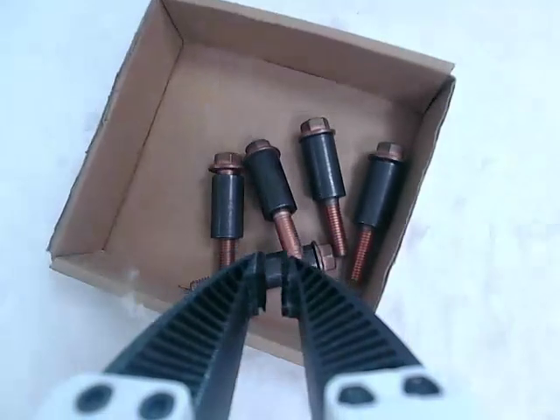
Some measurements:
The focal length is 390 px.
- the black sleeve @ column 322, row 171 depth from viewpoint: 20.3 cm.
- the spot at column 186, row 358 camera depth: 8.7 cm.
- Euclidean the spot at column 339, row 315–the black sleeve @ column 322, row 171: 11.2 cm.
